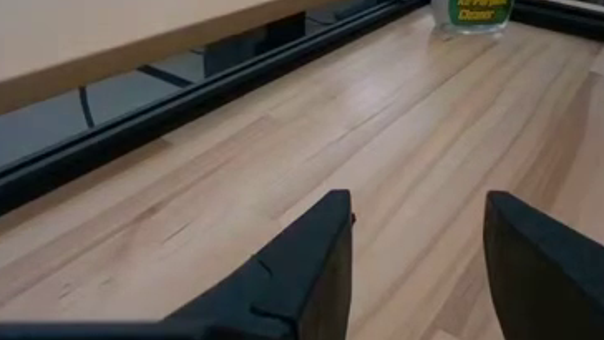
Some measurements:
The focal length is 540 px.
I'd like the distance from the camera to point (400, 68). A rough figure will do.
The camera is 0.53 metres from point (400, 68).
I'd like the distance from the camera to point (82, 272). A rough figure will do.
The camera is 0.30 metres from point (82, 272).
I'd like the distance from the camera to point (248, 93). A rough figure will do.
The camera is 0.48 metres from point (248, 93).
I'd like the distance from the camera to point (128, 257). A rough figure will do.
The camera is 0.31 metres from point (128, 257).
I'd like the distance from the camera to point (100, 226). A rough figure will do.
The camera is 0.33 metres from point (100, 226).
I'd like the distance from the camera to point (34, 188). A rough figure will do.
The camera is 0.35 metres from point (34, 188).
